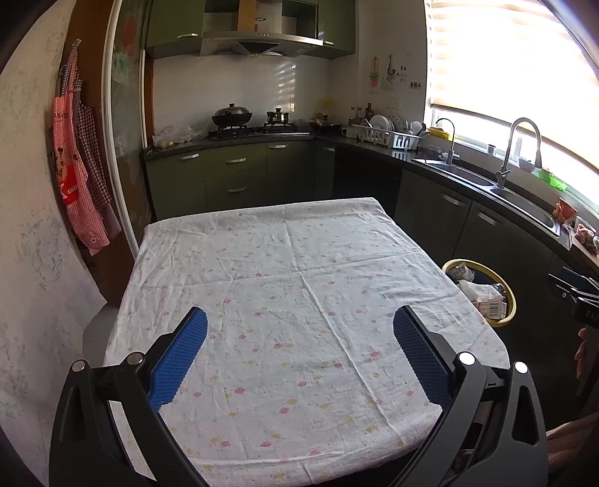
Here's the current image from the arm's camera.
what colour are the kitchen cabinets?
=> The cabinets are dark green.
What distance separates the cloth-covered worktop near (299, 284) from the camera?
=> 36.8 cm
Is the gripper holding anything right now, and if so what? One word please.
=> Nothing
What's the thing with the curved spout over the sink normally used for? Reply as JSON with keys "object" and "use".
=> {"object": "faucet", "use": "running water into the sink for washing"}
camera to the point at (120, 183) distance pls
=> 78.2 cm
Okay, the point at (149, 123) versus the point at (432, 345): which one's closer to the camera?
=> the point at (432, 345)
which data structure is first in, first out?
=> A queue
